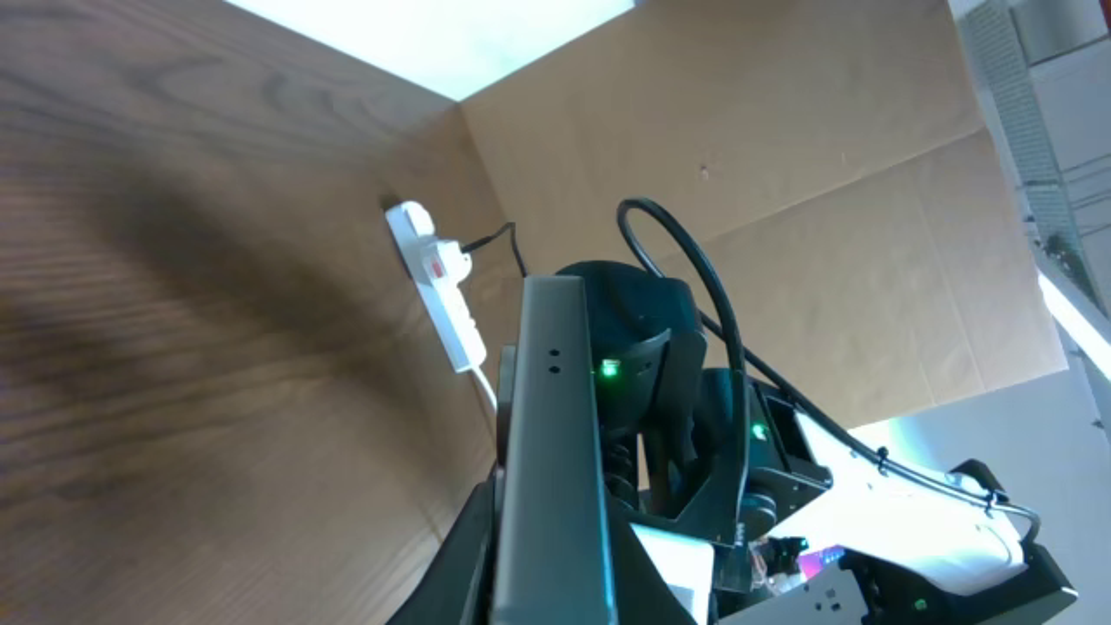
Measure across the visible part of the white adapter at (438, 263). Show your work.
Real size: about 20.6 cm
Opposite edges: (409, 201), (483, 358)
Size in pixels = sqrt((483 - 409)^2 + (358 - 201)^2) = 174 px
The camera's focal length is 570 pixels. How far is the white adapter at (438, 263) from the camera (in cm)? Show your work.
Distance = focal length * real size / size in pixels = 570 * 20.6 / 174 = 67.5 cm
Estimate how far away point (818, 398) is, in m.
0.960
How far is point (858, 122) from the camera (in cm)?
88.3
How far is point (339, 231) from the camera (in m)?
0.552
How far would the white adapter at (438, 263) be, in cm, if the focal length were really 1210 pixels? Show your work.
Distance = focal length * real size / size in pixels = 1210 * 20.6 / 174 = 143.3 cm
